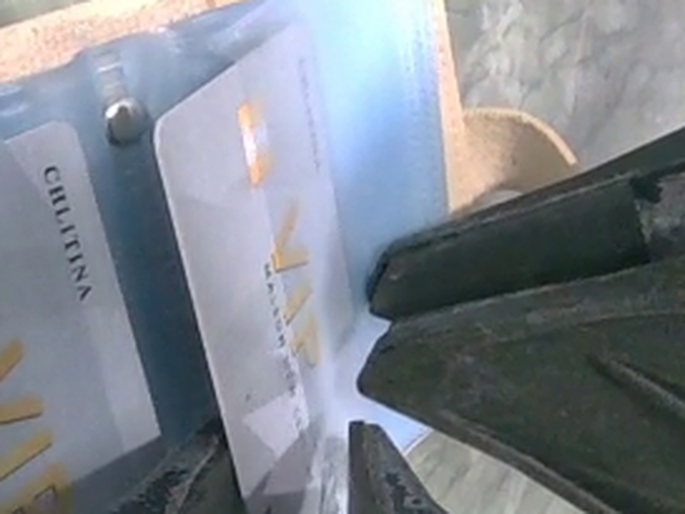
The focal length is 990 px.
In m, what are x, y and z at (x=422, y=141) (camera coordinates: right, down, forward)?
(0.015, -0.021, 0.186)

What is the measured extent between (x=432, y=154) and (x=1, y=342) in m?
0.10

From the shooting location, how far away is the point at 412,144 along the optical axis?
184 mm

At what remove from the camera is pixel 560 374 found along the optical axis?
0.15m

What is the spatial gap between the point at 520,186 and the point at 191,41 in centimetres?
10.9

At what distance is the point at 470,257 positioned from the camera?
0.574 ft

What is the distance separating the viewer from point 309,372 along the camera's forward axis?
0.508ft

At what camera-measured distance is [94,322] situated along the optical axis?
0.12 metres

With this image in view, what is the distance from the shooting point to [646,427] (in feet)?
0.50

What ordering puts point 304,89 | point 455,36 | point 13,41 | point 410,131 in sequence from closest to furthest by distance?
point 13,41 → point 304,89 → point 410,131 → point 455,36

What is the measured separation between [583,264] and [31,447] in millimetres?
101

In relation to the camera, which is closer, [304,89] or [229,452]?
[229,452]

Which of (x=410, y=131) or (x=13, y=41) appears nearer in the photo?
(x=13, y=41)

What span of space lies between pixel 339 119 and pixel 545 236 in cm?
4.1

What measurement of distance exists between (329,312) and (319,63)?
4.0 cm

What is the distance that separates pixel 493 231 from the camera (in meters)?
0.17

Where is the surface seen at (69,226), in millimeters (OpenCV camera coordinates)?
(-33, -4, 119)

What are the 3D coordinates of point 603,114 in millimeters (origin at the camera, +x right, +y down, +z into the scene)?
(69, -38, 264)

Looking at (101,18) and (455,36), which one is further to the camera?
(455,36)

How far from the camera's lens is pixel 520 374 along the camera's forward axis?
15.1cm

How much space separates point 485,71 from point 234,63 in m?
0.09

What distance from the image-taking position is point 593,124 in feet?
0.86

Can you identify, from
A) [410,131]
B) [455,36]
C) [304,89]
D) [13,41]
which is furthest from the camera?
[455,36]
